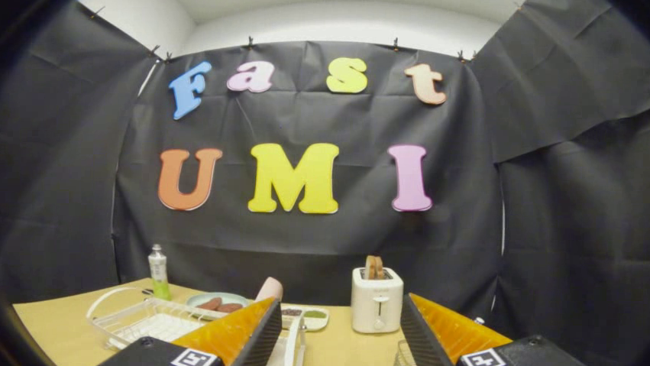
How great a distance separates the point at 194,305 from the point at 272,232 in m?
0.426

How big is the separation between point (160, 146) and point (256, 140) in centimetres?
48.5

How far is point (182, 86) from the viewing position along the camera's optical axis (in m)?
1.009

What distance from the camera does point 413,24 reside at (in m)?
1.156

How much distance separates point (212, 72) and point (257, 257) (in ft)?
3.399

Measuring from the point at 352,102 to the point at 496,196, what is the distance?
78.8 centimetres

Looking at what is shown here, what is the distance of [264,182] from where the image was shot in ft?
3.097

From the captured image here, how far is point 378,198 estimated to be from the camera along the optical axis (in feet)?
3.022

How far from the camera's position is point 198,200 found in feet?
2.991

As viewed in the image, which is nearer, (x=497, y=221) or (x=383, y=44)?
(x=497, y=221)

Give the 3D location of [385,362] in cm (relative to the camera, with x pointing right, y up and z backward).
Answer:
(11.0, -39.8, -34.2)

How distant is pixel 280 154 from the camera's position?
3.191 feet

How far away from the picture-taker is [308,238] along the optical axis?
34.76 inches

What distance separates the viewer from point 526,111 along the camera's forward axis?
2.252 ft

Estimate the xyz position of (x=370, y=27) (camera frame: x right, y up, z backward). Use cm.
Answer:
(24.5, 108.7, -117.6)

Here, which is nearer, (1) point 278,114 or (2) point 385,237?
(2) point 385,237
